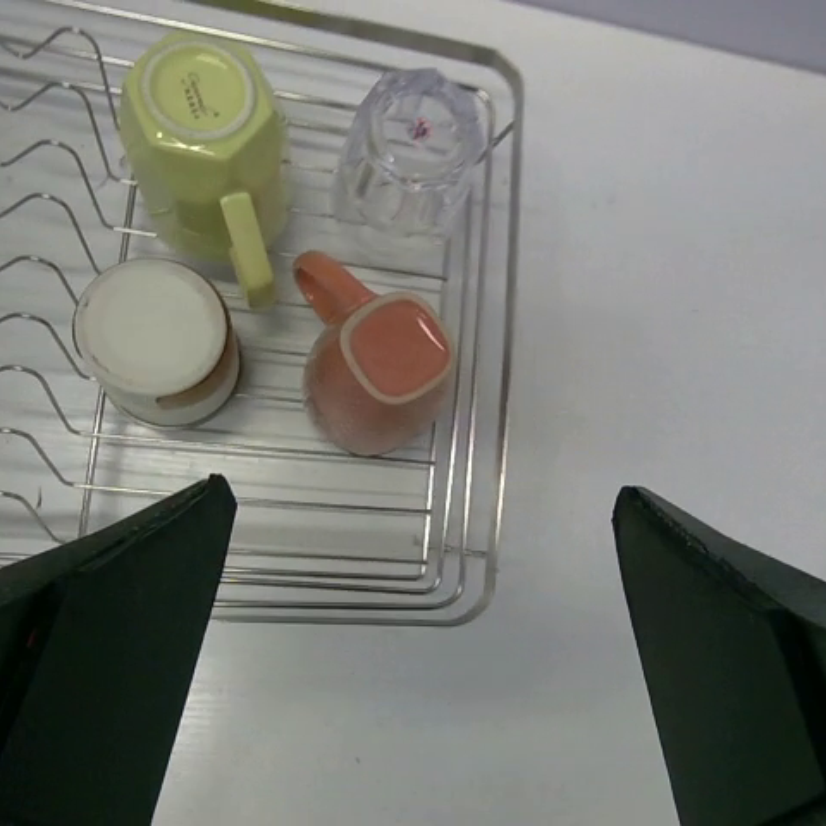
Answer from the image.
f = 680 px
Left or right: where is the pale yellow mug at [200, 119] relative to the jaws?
Left
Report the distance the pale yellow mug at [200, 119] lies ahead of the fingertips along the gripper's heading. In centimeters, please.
20.7 centimeters
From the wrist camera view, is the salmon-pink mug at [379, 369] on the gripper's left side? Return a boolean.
True
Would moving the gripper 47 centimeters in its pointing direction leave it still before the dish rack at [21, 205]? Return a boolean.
False
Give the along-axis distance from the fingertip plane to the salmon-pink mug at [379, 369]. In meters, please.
0.132 meters
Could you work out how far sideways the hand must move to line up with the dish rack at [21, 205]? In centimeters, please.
25.6 centimeters left
